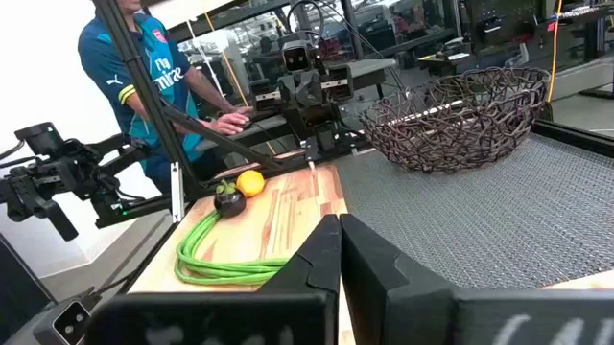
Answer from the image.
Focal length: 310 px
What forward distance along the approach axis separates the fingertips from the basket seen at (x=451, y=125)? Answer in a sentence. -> In the pointing direction, the distance still to close between the jaws and the basket seen at (x=451, y=125) is 34.3 cm.
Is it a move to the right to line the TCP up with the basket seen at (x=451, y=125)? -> yep
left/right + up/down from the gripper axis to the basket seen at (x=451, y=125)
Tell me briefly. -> It's 18.6 cm to the right and 3.7 cm down.
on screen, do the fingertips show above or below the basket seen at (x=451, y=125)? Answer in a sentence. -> The fingertips appear below the basket seen at (x=451, y=125) in the image.
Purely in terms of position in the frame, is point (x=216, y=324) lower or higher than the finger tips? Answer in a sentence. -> Point (x=216, y=324) is lower in the frame.
